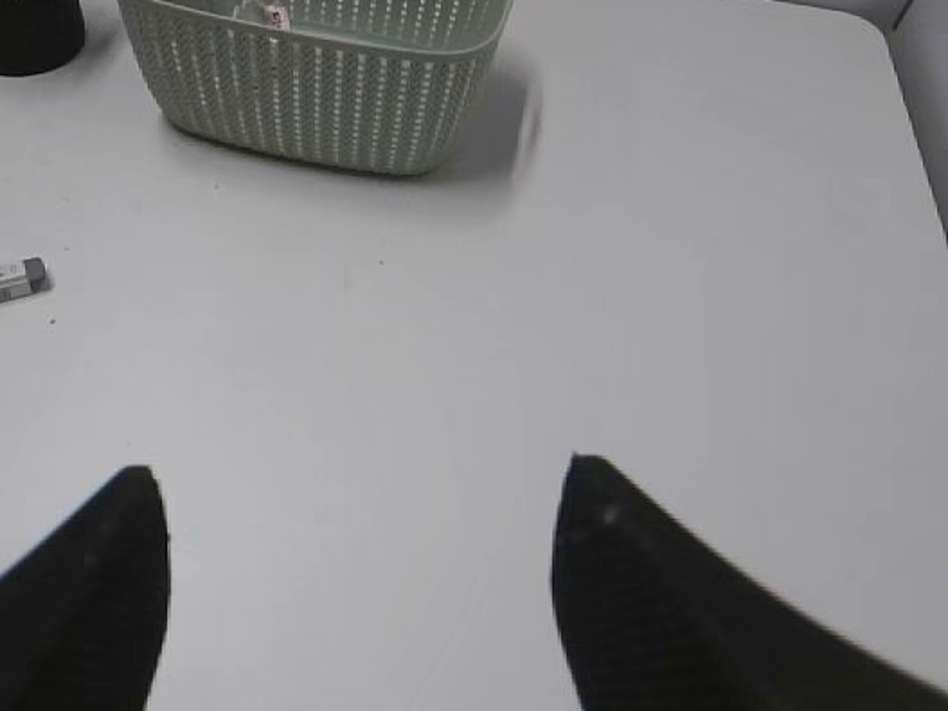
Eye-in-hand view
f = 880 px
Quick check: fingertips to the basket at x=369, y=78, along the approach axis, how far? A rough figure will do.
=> Roughly 36cm.
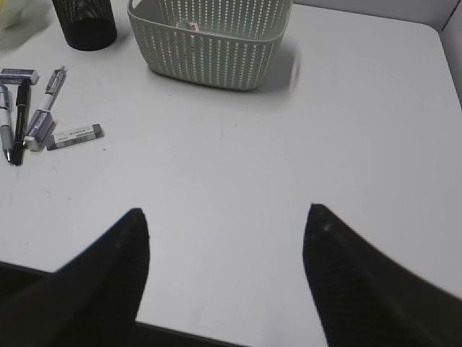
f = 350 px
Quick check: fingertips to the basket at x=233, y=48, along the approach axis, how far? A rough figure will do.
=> Roughly 36cm.
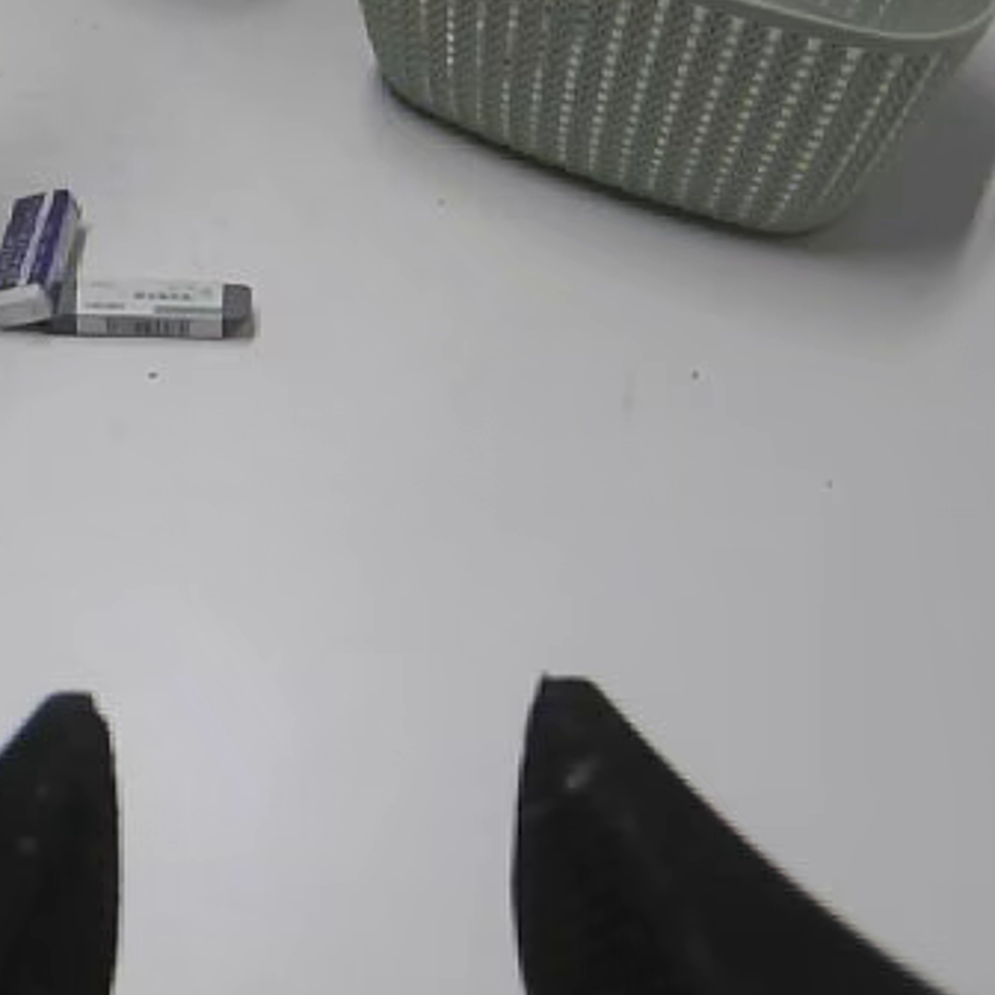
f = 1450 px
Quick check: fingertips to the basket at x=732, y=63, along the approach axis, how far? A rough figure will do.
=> Roughly 33cm.
